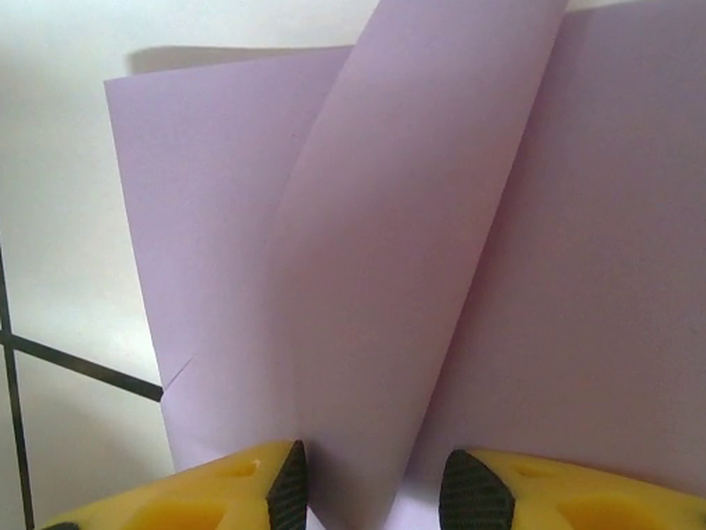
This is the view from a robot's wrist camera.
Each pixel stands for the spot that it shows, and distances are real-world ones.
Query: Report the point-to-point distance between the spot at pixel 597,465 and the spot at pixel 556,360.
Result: 16 mm
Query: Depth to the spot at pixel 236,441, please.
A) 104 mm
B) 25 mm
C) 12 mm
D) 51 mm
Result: A
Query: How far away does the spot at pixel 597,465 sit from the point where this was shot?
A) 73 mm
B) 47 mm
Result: A
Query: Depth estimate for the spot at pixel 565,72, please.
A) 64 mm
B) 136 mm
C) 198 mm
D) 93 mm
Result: A
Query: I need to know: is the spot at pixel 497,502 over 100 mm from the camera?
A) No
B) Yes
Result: A
